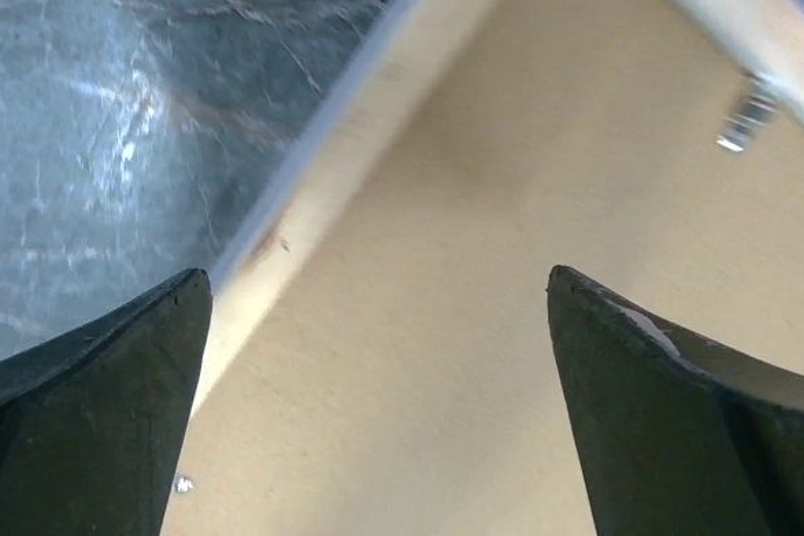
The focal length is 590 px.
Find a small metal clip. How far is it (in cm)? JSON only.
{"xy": [752, 117], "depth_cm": 17.3}
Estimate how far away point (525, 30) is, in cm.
15.5
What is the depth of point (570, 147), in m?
0.172
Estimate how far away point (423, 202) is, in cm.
17.5
